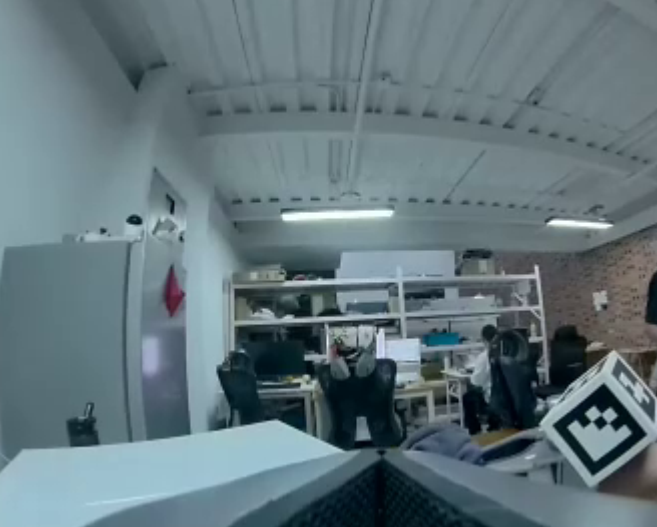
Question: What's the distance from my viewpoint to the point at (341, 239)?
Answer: 158.0in

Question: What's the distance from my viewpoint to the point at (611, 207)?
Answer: 128.2in

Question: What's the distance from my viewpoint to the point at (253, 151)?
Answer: 111.3in

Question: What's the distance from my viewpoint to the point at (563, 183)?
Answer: 118.7in

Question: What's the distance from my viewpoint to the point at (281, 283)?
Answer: 134.9in

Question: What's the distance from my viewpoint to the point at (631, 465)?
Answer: 5.1in

